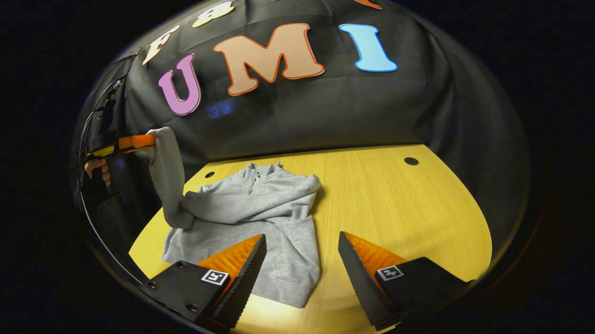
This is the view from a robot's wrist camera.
Between the point at (275, 202) and the point at (356, 224), the nearer to the camera turns out to be the point at (356, 224).
The distance of the yellow wooden table at pixel (400, 202) from the grey zip-neck sweatshirt at pixel (261, 212) is about 0.339 m.
The distance from the camera to the yellow wooden table at pixel (400, 202) is 0.304 m.
distance from the point at (378, 242) to the point at (239, 218) is roughly 0.318 m
Going straight from the point at (275, 202) to the point at (362, 209) covers 0.203 m.
